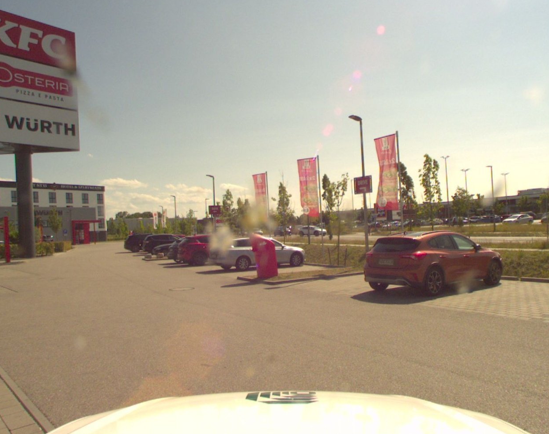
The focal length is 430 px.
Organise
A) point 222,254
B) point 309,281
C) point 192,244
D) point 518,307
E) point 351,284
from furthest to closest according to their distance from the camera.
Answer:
point 192,244
point 222,254
point 309,281
point 351,284
point 518,307

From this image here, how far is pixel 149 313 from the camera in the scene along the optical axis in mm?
8780

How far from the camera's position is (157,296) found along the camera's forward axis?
11.3 metres

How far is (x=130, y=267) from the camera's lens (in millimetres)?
23769

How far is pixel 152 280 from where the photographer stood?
16.0 m

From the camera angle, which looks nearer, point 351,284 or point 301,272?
point 351,284

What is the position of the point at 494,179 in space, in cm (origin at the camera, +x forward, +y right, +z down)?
(4639, 2383, -400)

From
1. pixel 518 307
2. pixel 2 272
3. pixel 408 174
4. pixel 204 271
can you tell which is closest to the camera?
pixel 518 307

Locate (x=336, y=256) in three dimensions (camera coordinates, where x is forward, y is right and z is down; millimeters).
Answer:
(30004, 4381, 2716)

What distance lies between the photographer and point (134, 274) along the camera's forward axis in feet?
63.1

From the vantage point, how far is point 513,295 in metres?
9.47

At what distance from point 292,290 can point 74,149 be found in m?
32.7

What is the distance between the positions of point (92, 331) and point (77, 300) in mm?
4258

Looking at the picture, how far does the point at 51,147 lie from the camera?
36.4 meters

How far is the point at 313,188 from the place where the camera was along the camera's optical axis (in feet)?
95.7

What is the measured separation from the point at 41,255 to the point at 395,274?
120 feet

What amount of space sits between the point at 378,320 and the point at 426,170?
13.7 meters

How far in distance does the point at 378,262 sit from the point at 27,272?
66.6 feet

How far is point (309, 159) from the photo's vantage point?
96.2 feet

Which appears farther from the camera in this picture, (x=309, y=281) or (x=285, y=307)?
(x=309, y=281)

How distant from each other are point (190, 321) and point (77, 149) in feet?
115

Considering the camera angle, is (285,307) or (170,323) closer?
(170,323)

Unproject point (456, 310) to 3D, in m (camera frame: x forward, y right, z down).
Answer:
(8.08, 3.45, 1.75)
